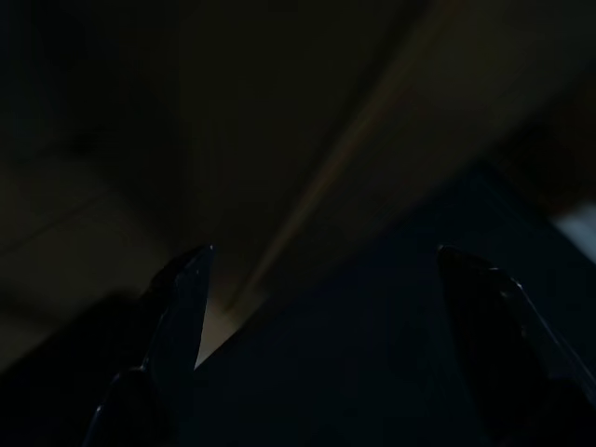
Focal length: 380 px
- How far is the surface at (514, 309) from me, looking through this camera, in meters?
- I'd estimate 0.075 m.
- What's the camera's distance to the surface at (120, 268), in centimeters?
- The depth is 89.3 cm.
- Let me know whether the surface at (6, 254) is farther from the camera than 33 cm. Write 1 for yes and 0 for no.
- 1
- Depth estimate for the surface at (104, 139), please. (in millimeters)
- About 825 mm.
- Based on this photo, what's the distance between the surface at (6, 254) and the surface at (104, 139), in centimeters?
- Approximately 33.5 cm.
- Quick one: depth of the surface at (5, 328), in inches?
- Estimated at 31.5 in.
